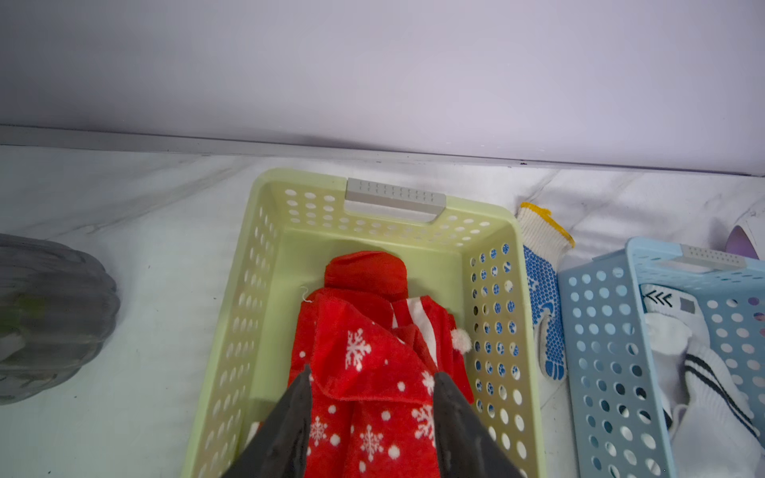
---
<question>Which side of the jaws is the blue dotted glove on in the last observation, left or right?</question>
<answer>right</answer>
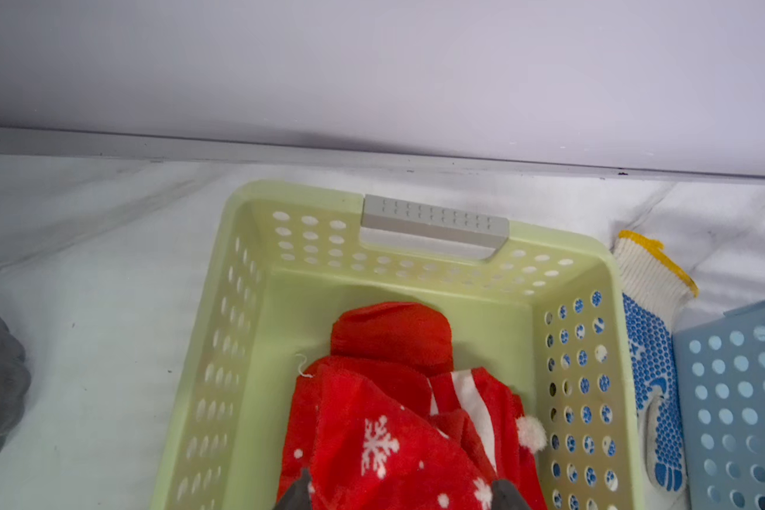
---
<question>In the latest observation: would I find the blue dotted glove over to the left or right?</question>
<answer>right</answer>
